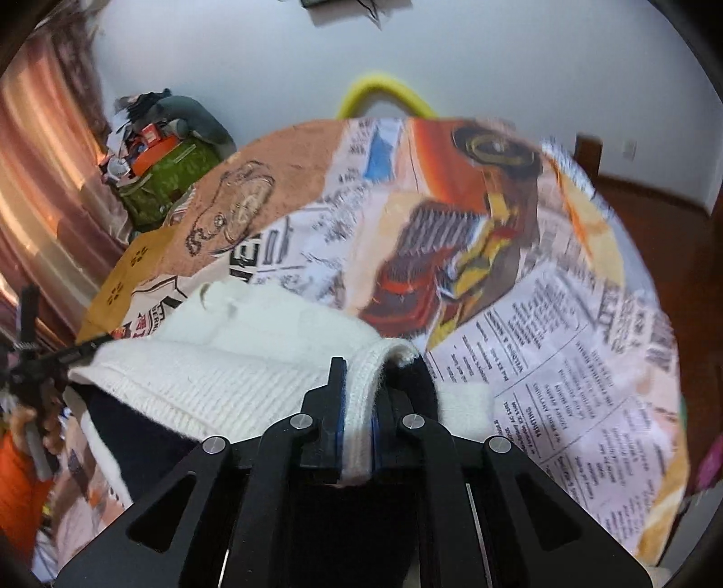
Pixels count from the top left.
The range from the camera to point x=481, y=455 is 69 millimeters.
The vector from point x=481, y=455 to point x=531, y=298 has a length of 103 millimeters.
In camera coordinates, point x=531, y=298 has a depth of 135 millimeters.
Relative to point x=489, y=431, point x=494, y=115 is further back by 781 millimeters.
The depth of point x=470, y=212 is 209 millimeters.
From where the picture was taken, point x=447, y=224 is about 199 millimeters away.
